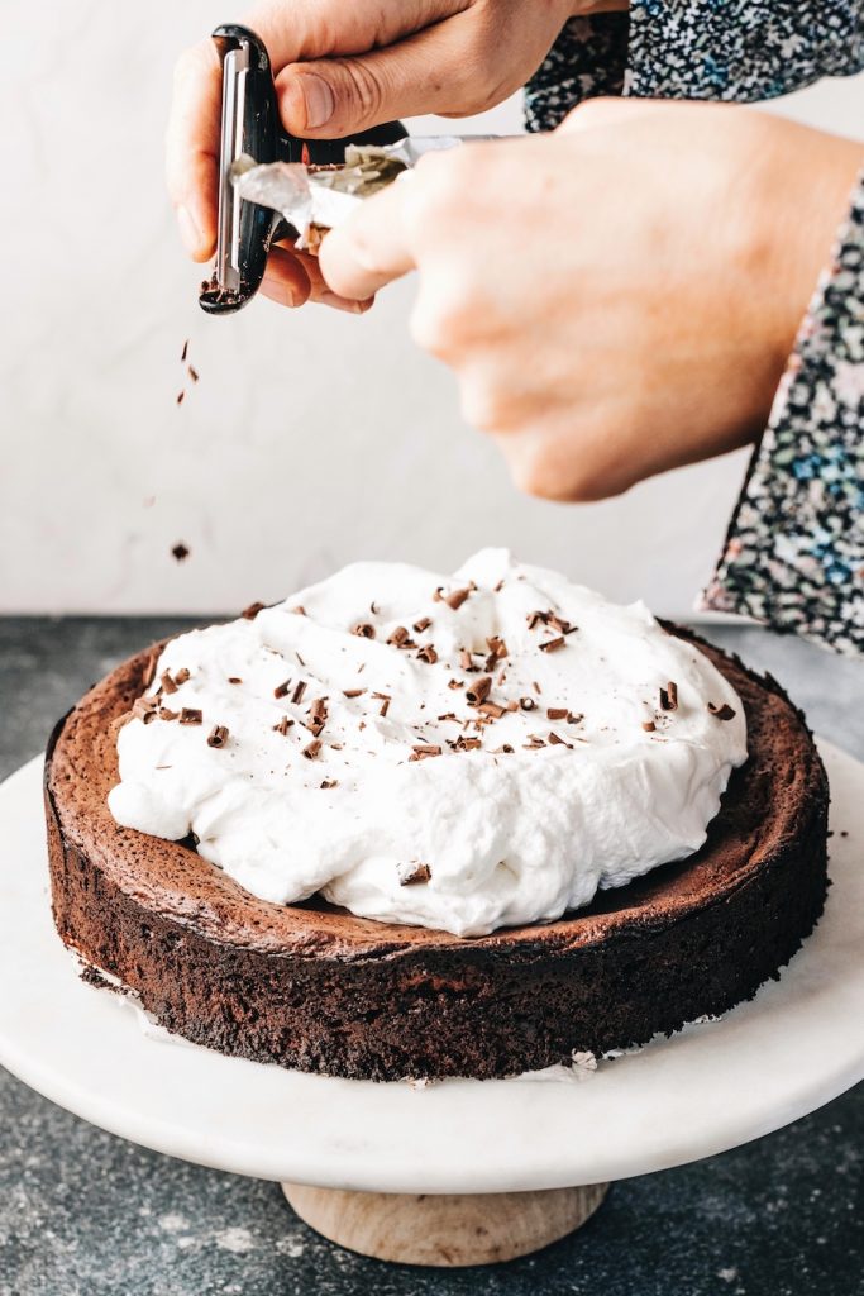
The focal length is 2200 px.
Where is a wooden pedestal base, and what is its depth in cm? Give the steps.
Pixel: (445, 1223)
Opposite edges: (301, 1218), (593, 1211)
Span in pixels = sqrt((593 - 301)**2 + (1218 - 1211)**2) = 292 px
True span ~ 9.2 cm
Distance from the camera = focal length * true span / span in pixels = 2200 * 9.2 / 292 = 69.3 cm
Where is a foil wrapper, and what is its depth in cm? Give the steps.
Pixel: (332, 184)
Opposite edges: (240, 198), (485, 138)
Span in pixels = sqrt((485 - 240)**2 + (198 - 138)**2) = 252 px
True span ~ 6.8 cm
Distance from the camera = focal length * true span / span in pixels = 2200 * 6.8 / 252 = 59.4 cm
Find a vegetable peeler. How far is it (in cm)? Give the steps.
Pixel: (258, 146)
Opposite edges: (237, 309), (263, 44)
Span in pixels = sqrt((263 - 237)**2 + (309 - 44)**2) = 266 px
True span ~ 7.8 cm
Distance from the camera = focal length * true span / span in pixels = 2200 * 7.8 / 266 = 64.5 cm
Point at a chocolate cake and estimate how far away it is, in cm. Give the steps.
Pixel: (434, 973)
Opposite edges: (58, 928), (816, 915)
Span in pixels = sqrt((816 - 58)**2 + (928 - 915)**2) = 758 px
True span ~ 21.4 cm
Distance from the camera = focal length * true span / span in pixels = 2200 * 21.4 / 758 = 62.1 cm
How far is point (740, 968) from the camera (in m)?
0.637
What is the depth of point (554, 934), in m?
0.610
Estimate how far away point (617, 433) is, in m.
0.514
